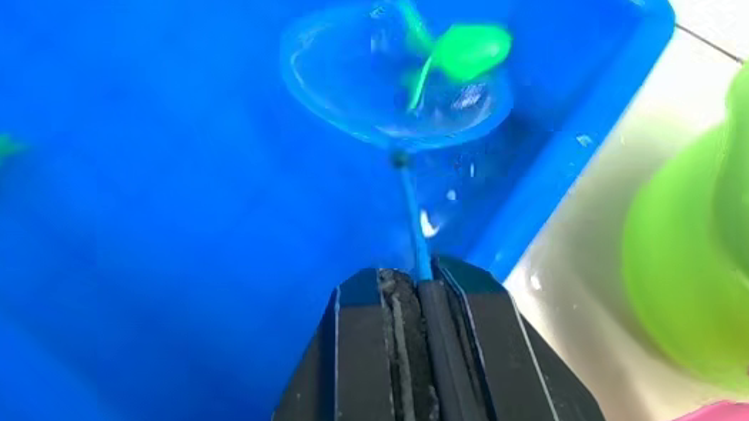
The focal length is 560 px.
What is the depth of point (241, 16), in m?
0.209
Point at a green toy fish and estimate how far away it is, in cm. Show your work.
Position in the image: (451, 53)
Opposite edges: (415, 53), (512, 42)
Span in pixels = √((512 − 415)² + (53 − 42)²) = 98 px
True span ≈ 3.3 cm
Distance = focal length × true span ÷ span in pixels = 560 × 3.3 ÷ 98 = 18.9 cm
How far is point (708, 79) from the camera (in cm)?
22.7
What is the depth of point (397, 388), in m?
0.064
